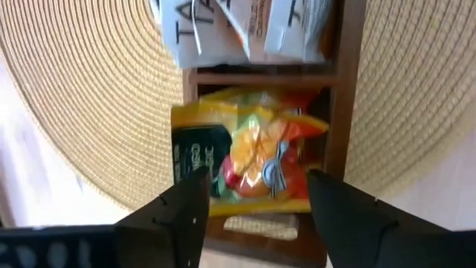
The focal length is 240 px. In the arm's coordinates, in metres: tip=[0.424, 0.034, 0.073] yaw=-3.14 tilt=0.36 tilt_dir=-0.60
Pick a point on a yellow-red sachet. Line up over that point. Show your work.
Yellow-red sachet: pixel (256, 161)
Where the gripper would land: (267, 171)
Error right in the image ≈ -0.006 m
Error up in the image ≈ 0.005 m
Image right, in the arm's axes = (cos(yaw), sin(yaw)) = (cos(-3.14), sin(-3.14)) = (-1.000, -0.002)
Image up, in the arm's axes = (-sin(yaw), cos(yaw)) = (0.002, -1.000)
Move = error right × image right + error up × image up = -0.006 × (-1.000, -0.002) + 0.005 × (0.002, -1.000) = (0.006, -0.005) m
Goal = tip + move = (0.424, 0.034) + (0.006, -0.005) = (0.430, 0.029) m
Length of the move = √(0.006² + (-0.005)²) = 0.008 m
Already lined up (within 0.02 m)? 0.008 < 0.02, so yes
